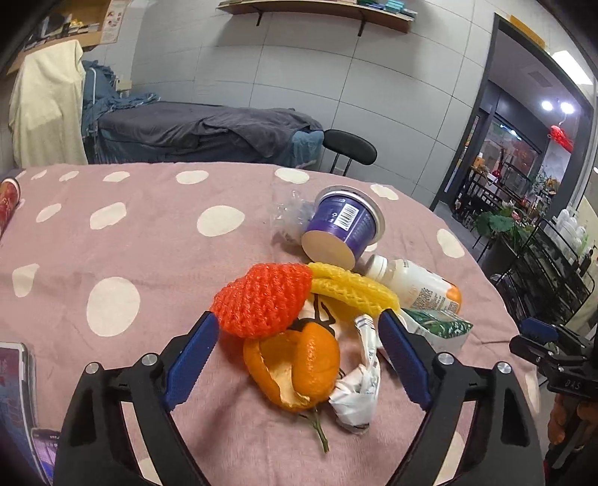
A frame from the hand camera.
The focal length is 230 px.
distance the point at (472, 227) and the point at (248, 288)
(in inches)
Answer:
Roughly 164.9 in
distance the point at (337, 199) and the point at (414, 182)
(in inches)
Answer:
Roughly 47.4 in
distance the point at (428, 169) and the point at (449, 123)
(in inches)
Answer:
Roughly 12.5 in
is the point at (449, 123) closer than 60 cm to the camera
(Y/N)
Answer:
N
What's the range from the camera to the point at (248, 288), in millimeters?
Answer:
Roughly 153 mm
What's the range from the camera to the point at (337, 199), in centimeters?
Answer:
Roughly 24.5 cm
